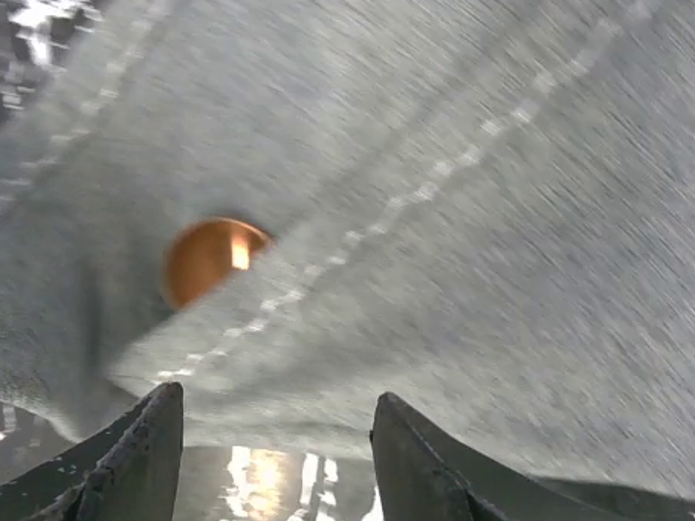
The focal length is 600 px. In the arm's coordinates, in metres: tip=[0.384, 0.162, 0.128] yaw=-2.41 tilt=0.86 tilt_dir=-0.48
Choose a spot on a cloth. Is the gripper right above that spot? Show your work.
Cloth: at (488, 152)
Spot straight below the gripper: (378, 350)
Gap right in the image ≈ 0.043 m
Gap up in the image ≈ 0.080 m
Image right, in the arm's axes = (cos(yaw), sin(yaw)) = (cos(-2.41), sin(-2.41)) = (-0.744, -0.668)
Image up, in the arm's axes = (-sin(yaw), cos(yaw)) = (0.668, -0.744)
Move = gap right * image right + gap up * image up = 0.043 * (-0.744, -0.668) + 0.080 * (0.668, -0.744) = (0.021, -0.088) m
Goal = tip + move = (0.384, 0.162) + (0.021, -0.088) = (0.405, 0.074) m
Distance to move = sqrt(0.021^2 + (-0.088)^2) = 0.090 m
Lined up (within 0.02 m)? 0.090 >= 0.02, so no
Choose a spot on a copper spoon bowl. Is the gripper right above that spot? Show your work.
Copper spoon bowl: at (216, 248)
Spot straight below the gripper: (378, 350)
Gap right in the image ≈ -0.069 m
Gap up in the image ≈ 0.044 m
Image right, in the arm's axes = (cos(yaw), sin(yaw)) = (cos(-2.41), sin(-2.41)) = (-0.744, -0.668)
Image up, in the arm's axes = (-sin(yaw), cos(yaw)) = (0.668, -0.744)
Move = gap right * image right + gap up * image up = -0.069 * (-0.744, -0.668) + 0.044 * (0.668, -0.744) = (0.081, 0.013) m
Goal = tip + move = (0.384, 0.162) + (0.081, 0.013) = (0.465, 0.175) m
Distance to move = sqrt(0.081^2 + 0.013^2) = 0.082 m
Lined up (within 0.02 m)? 0.082 >= 0.02, so no
